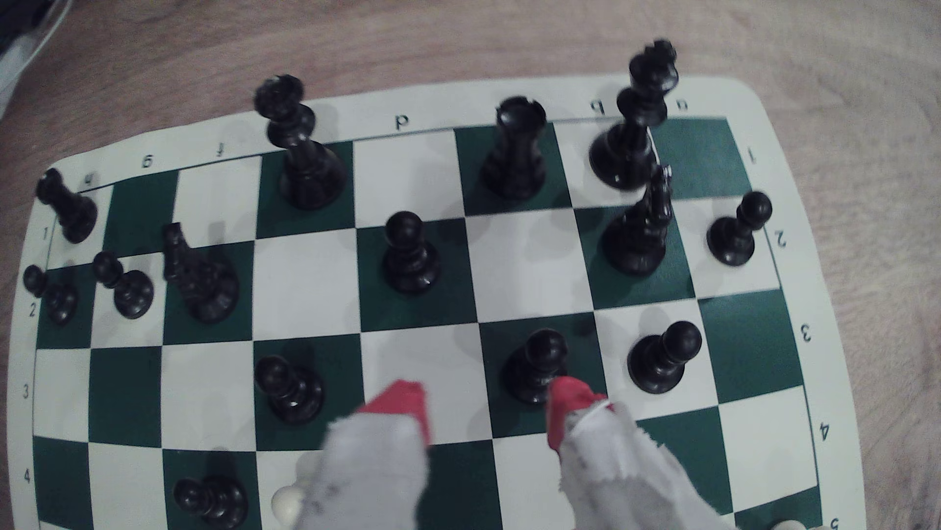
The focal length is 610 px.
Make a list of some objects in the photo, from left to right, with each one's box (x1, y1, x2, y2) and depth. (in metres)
- green white chess board: [7, 75, 866, 530]; 0.185 m
- black chess pawn: [23, 265, 79, 326]; 0.176 m
- black chess pawn: [36, 168, 98, 243]; 0.187 m
- black chess pawn: [92, 251, 154, 319]; 0.178 m
- black chess pawn: [163, 222, 239, 324]; 0.172 m
- black chess pawn: [254, 75, 347, 210]; 0.195 m
- black chess pawn: [254, 355, 323, 425]; 0.164 m
- black chess pawn: [382, 211, 441, 294]; 0.185 m
- black chess pawn: [480, 96, 546, 200]; 0.195 m
- black chess pawn: [502, 328, 568, 404]; 0.172 m
- black chess pawn: [589, 40, 678, 190]; 0.200 m
- black chess pawn: [601, 166, 673, 276]; 0.189 m
- black chess pawn: [627, 321, 702, 394]; 0.176 m
- black chess pawn: [707, 191, 772, 266]; 0.196 m

